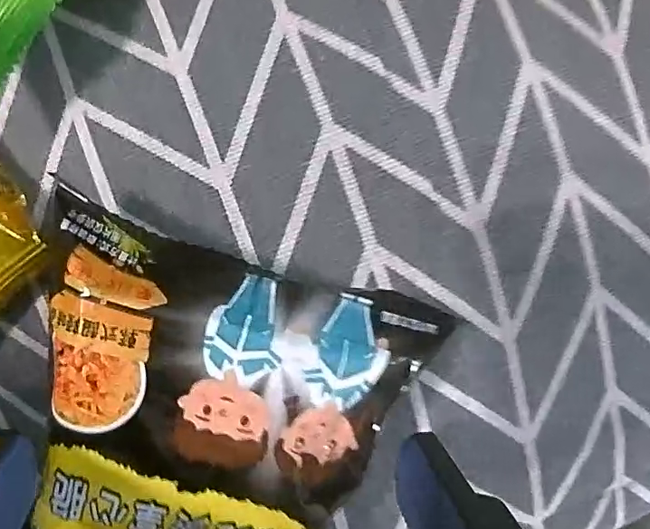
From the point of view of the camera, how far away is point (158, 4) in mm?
132

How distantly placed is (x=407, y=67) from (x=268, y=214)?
53mm

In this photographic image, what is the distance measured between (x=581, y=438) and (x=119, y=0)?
184 mm

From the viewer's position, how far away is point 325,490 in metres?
0.141

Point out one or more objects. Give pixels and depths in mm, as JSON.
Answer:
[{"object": "black snack packet", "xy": [213, 425], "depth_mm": 137}]

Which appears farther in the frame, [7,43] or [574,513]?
[574,513]

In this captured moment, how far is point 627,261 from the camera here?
5.79 inches

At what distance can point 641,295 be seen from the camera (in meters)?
0.149

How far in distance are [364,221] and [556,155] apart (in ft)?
0.187

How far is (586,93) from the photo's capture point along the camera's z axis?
0.140 metres

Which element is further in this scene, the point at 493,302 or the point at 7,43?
the point at 493,302

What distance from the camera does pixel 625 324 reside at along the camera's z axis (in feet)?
0.493

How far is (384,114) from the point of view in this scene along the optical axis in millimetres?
139

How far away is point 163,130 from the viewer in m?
0.137

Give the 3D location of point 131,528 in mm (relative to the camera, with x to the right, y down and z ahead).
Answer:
(-51, 73, 136)

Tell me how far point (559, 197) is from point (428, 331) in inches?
2.04

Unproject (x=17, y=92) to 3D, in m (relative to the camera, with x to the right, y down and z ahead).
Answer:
(-0.083, -0.050, 0.134)
